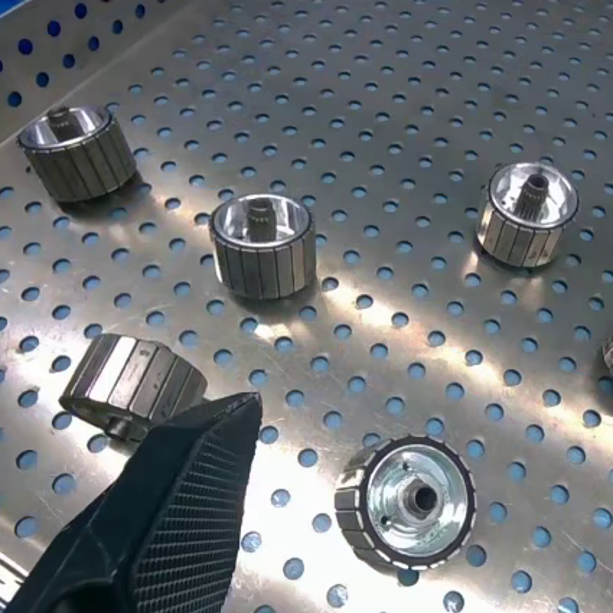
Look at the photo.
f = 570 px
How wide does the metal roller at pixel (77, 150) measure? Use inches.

1.5 in

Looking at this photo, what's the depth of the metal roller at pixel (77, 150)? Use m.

0.217 m

